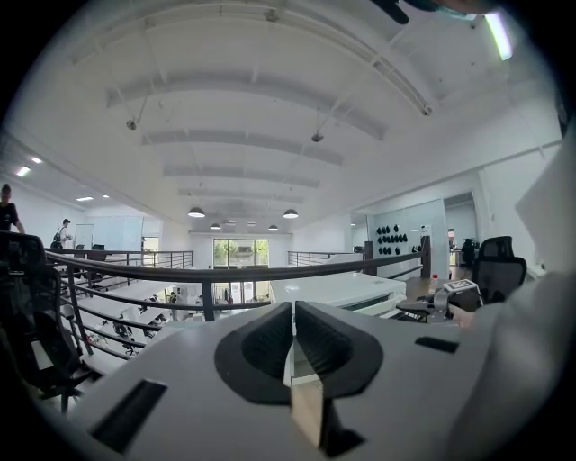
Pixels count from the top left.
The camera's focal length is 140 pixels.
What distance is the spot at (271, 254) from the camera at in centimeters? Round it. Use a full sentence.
From the lens, the spot at (271, 254) is about 589 centimeters away.

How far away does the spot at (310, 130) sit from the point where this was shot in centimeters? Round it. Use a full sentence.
The camera sees the spot at (310, 130) at a depth of 248 centimeters.

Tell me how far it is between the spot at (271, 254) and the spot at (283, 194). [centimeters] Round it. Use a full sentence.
The direct distance between the spot at (271, 254) and the spot at (283, 194) works out to 265 centimeters.

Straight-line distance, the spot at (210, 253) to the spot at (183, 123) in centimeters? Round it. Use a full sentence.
Taking depth into account, the spot at (210, 253) and the spot at (183, 123) are 480 centimeters apart.

